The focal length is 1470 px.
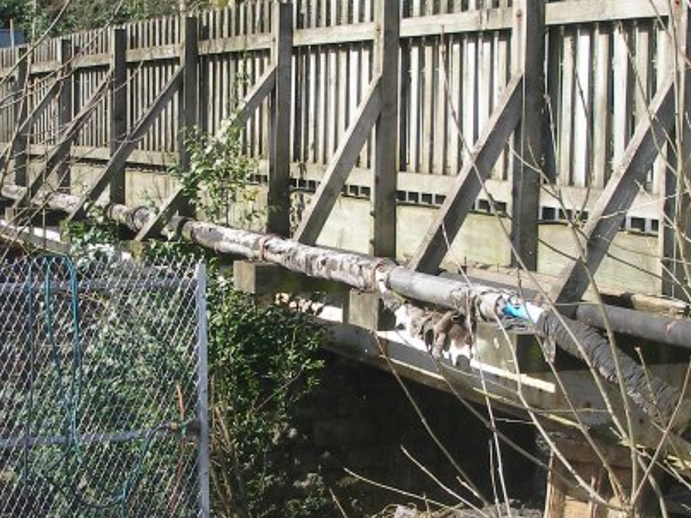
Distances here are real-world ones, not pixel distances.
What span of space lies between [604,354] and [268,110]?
15.2 feet

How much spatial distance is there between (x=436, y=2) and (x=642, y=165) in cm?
224

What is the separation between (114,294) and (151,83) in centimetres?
368

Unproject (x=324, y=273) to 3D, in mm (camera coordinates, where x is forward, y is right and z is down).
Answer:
(7581, -107, 75)

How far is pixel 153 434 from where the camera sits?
27.9 ft

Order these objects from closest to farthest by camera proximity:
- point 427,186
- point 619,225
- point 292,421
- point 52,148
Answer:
1. point 619,225
2. point 427,186
3. point 292,421
4. point 52,148

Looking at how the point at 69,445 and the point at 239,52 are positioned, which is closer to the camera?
the point at 69,445

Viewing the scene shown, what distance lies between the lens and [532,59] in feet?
22.9

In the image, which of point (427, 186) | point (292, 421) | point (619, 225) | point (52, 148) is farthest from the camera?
point (52, 148)

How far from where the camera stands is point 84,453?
339 inches

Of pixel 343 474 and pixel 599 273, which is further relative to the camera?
pixel 343 474

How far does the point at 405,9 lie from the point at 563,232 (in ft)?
6.32

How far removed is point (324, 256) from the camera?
760 centimetres

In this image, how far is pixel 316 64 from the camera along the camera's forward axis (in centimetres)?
926

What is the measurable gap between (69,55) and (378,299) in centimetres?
755

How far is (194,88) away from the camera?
1105 centimetres

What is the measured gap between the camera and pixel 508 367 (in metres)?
6.53

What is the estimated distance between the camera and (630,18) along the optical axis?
21.4 feet

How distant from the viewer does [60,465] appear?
858cm

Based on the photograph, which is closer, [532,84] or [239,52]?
[532,84]

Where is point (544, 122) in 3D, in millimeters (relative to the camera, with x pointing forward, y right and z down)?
(7212, 966, -662)

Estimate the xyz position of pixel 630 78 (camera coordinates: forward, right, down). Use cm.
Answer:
(664, 127, -81)

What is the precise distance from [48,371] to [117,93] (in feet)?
12.8
